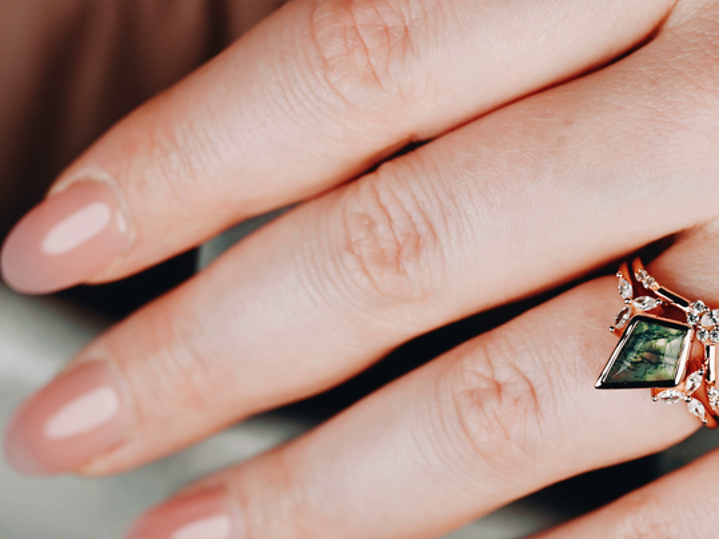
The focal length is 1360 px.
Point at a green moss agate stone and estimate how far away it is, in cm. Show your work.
Position in the image: (646, 356)
Edges: (599, 387), (684, 327)
Span in the image = sqrt((684 - 599)**2 + (387 - 327)**2) = 104 px
Real span ~ 1.1 cm
Depth = focal length * real span / span in the image = 1360 * 1.1 / 104 = 14.4 cm
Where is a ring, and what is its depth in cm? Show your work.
Position in the image: (664, 346)
Edges: (620, 264), (712, 428)
Span in the image = sqrt((712 - 620)**2 + (428 - 264)**2) = 188 px
Real span ~ 1.9 cm
Depth = focal length * real span / span in the image = 1360 * 1.9 / 188 = 13.7 cm
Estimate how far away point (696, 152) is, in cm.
13.4
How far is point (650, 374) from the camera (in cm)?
13.6
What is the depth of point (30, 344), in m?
0.14
